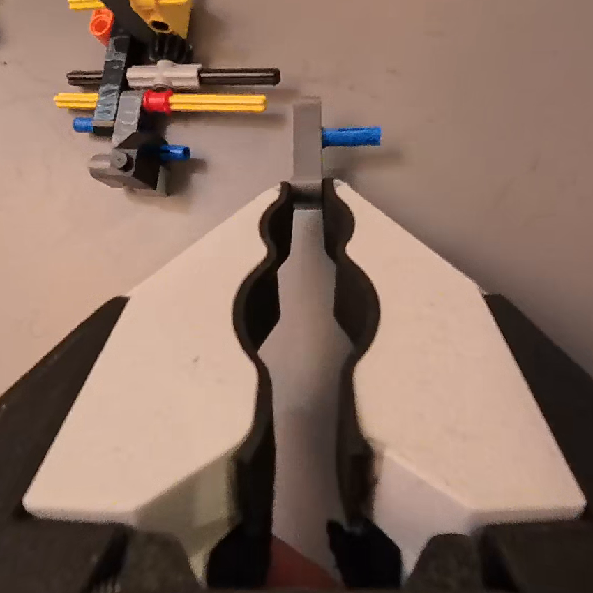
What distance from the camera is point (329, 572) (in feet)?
0.500

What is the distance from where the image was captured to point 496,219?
0.498 feet

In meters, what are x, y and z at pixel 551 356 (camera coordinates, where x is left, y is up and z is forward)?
(-0.038, -0.008, 0.083)

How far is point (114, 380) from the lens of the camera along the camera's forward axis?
0.265 ft

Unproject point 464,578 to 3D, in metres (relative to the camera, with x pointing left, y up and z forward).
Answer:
(-0.017, -0.028, 0.059)

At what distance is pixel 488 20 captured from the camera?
15.7cm

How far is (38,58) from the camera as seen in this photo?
187 mm

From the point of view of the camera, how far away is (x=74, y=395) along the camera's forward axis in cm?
7.9

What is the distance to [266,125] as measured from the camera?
168mm

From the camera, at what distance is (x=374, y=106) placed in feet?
0.531

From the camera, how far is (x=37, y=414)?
77 millimetres
